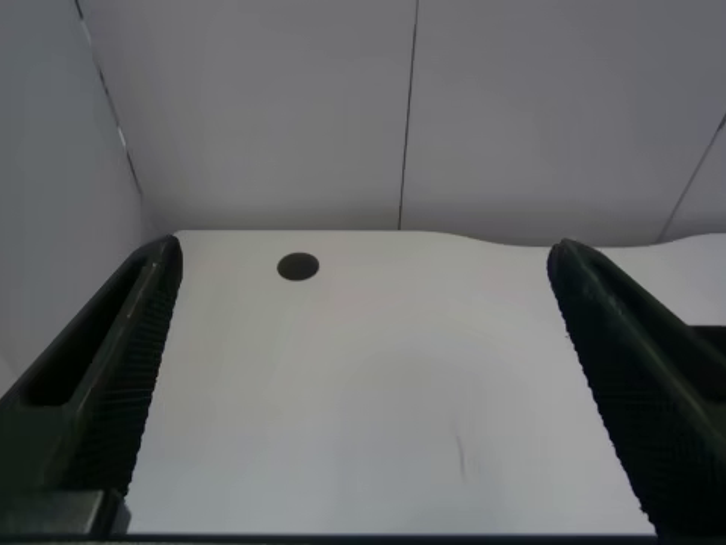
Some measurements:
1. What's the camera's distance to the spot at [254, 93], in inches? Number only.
24.6
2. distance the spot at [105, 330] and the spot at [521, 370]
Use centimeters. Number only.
53.8
